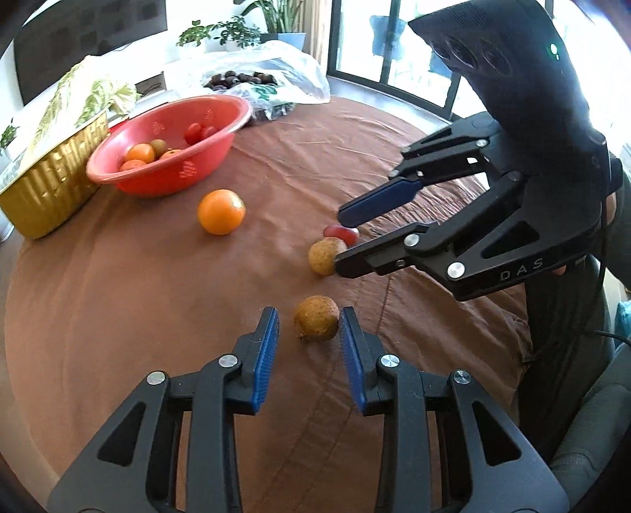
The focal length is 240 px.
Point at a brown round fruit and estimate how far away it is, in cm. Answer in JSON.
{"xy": [316, 317], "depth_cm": 11.3}
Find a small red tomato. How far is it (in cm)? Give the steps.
Location: (349, 236)
Edges: (327, 227), (357, 239)
Apparent size = √((357 - 327)² + (239 - 227)²) = 32 px
True size ≈ 2.4 cm
Depth = focal length · true size / apparent size = 240 · 2.4 / 32 = 18.0 cm
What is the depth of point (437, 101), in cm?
168.4
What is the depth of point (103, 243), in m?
0.17
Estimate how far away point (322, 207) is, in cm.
20.7
